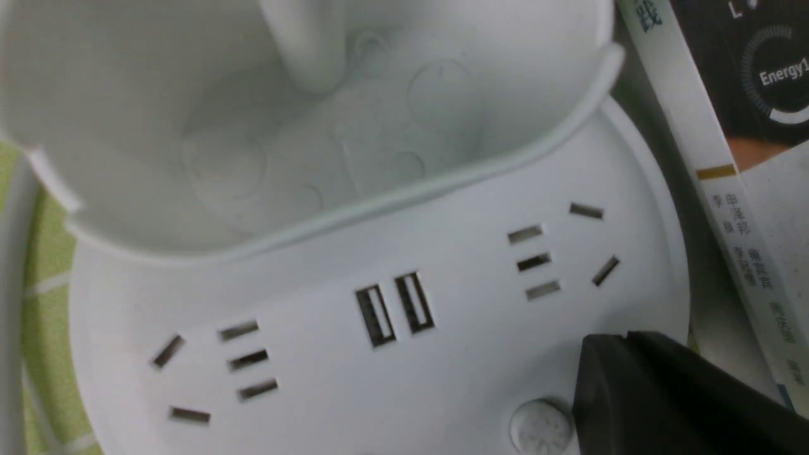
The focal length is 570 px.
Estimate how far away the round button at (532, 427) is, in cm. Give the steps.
Physical size: about 1.3 cm
Edge pixels: (510, 427), (572, 427)
Size in the image = 572 - 510 = 62 px
Distance from the camera = focal length * physical size / size in the image = 570 * 1.3 / 62 = 12.0 cm
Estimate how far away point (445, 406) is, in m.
0.119
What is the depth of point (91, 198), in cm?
6.7
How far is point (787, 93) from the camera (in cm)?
11.5
